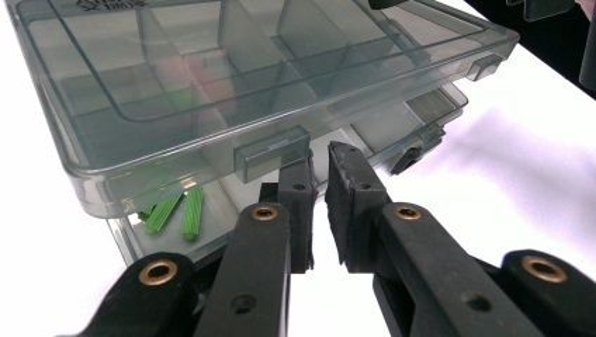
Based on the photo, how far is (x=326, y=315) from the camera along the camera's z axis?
0.139 m

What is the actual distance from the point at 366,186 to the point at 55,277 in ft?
0.402

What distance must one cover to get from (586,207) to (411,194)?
0.164 m

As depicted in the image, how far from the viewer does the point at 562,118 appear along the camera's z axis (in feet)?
0.992

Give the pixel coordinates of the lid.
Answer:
(212, 72)

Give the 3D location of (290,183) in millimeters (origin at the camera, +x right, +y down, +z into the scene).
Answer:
(-2, 4, 83)

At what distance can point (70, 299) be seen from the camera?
0.374ft

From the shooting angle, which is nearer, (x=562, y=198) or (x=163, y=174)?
(x=163, y=174)

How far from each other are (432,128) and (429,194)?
47mm

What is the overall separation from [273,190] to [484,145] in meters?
0.216

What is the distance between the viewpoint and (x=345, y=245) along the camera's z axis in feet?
0.272

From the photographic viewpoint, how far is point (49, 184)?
0.132 meters

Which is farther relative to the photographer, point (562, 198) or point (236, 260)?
point (562, 198)

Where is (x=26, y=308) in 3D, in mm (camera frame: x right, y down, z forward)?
(-98, 50, 109)

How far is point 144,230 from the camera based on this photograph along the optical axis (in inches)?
4.77

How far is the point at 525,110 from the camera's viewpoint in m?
0.288

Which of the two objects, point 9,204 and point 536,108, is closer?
point 9,204

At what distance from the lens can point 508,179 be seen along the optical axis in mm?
227
